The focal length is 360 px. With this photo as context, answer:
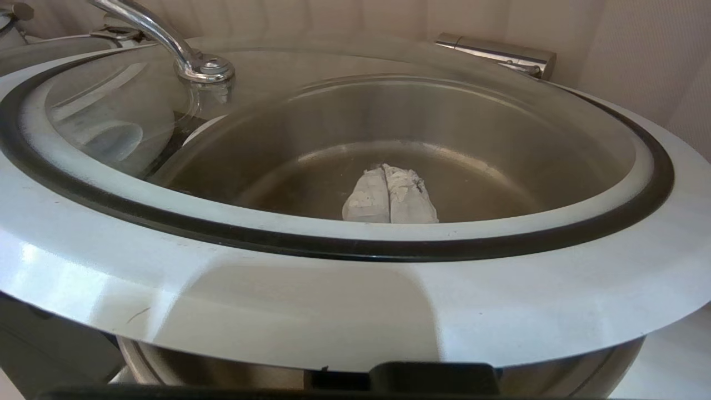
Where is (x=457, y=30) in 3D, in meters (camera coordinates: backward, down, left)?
(-0.347, -0.162, -0.097)

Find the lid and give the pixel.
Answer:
(356, 311)

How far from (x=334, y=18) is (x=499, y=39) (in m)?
0.19

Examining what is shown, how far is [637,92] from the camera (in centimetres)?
29.7

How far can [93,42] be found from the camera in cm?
52.8

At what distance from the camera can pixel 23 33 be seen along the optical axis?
72.0 cm

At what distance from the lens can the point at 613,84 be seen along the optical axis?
30.3cm

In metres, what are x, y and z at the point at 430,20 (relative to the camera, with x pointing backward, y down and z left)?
(-0.357, -0.176, -0.073)

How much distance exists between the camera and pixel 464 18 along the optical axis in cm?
33.8

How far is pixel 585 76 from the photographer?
0.31 meters

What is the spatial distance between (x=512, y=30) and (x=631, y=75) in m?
0.10

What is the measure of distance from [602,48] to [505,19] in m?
0.08

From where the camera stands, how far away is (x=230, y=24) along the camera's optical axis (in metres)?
0.51

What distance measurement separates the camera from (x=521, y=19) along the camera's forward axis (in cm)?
31.1
